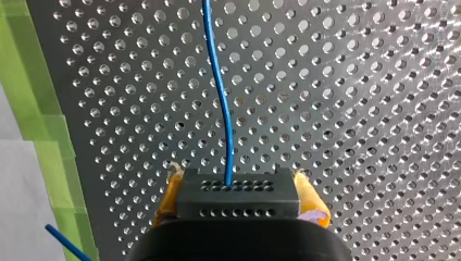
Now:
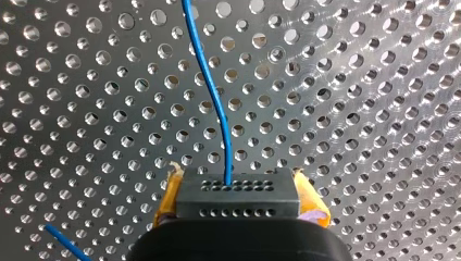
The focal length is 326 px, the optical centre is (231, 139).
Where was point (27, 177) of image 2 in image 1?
[138, 216]
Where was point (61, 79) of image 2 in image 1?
[173, 155]
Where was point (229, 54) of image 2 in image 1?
[285, 144]
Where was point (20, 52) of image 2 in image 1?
[149, 138]
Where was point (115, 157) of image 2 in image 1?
hidden
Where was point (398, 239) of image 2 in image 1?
out of view
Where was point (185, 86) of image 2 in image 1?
[253, 162]
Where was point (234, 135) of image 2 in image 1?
hidden
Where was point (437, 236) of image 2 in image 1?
out of view
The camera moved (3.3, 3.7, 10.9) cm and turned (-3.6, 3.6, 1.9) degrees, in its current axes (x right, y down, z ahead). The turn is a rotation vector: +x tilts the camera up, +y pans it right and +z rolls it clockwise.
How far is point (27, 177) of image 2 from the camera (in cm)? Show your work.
In image 1: (138, 216)
Lens distortion: small
Without the rotation = (138, 216) rotated by (3.6, -3.6, -1.9) degrees = (119, 199)
Parallax in x = 119 - 27 = 92 px
Pixels from centre = 119 - 231 = -112 px
Depth = (focal length · move right - pixels from centre · move ahead) / parallax = (326 · 3.3 - (-112) · 10.9) / 92 = (1075.8 - (-1220.8)) / 92 = 2296.6 / 92 = 25.0 cm
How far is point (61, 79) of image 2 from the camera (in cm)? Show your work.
In image 1: (173, 155)
Lens distortion: small
Without the rotation = (173, 155) rotated by (3.6, -3.6, -1.9) degrees = (152, 137)
Parallax in x = 152 - 61 = 91 px
Pixels from centre = 152 - 231 = -79 px
Depth = (focal length · move right - pixels from centre · move ahead) / parallax = (326 · 3.3 - (-79) · 10.9) / 91 = (1075.8 - (-861.1)) / 91 = 1936.9 / 91 = 21.3 cm
